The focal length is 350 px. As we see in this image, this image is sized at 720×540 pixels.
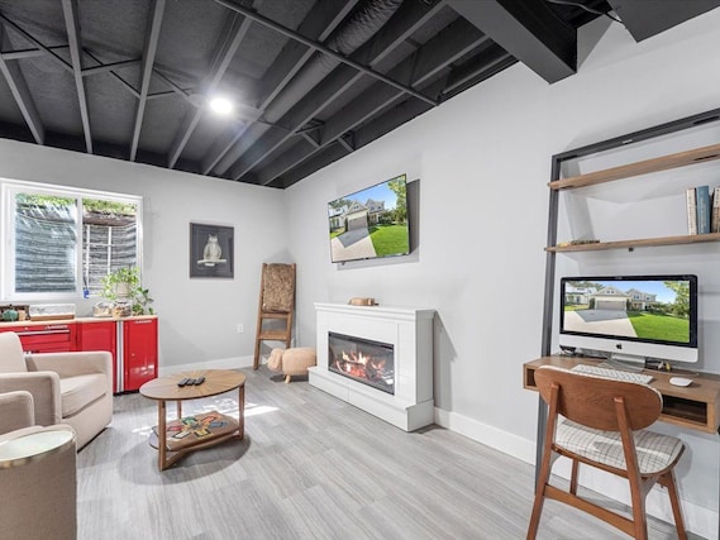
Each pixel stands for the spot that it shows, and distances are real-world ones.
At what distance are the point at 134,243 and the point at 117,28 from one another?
272cm

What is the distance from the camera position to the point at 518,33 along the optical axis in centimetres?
186

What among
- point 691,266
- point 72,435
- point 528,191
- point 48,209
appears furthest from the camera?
point 48,209

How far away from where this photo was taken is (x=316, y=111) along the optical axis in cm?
302

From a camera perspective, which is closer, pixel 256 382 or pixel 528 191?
pixel 528 191

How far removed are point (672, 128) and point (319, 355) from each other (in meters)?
3.59

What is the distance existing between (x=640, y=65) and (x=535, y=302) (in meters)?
1.45

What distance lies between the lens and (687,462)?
181cm

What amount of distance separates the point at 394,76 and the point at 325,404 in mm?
3031

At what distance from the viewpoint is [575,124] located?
2240 mm

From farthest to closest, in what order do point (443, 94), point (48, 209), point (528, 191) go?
point (48, 209) → point (443, 94) → point (528, 191)

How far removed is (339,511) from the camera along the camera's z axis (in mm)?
1886

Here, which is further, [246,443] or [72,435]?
[246,443]

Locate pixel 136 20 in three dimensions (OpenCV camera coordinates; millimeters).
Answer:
(-1434, -1593, 2157)

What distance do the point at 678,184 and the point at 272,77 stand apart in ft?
8.85

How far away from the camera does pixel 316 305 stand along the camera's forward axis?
13.7 feet

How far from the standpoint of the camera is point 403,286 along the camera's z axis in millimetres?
3422

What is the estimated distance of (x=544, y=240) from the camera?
7.71ft

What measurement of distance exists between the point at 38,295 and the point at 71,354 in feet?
4.99

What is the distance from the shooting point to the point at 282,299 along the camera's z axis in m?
5.05

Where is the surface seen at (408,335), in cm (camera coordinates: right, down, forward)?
(41, 57, 301)

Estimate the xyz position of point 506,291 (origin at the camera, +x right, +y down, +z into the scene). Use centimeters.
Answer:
(104, 15, 254)

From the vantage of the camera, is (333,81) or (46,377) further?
(333,81)
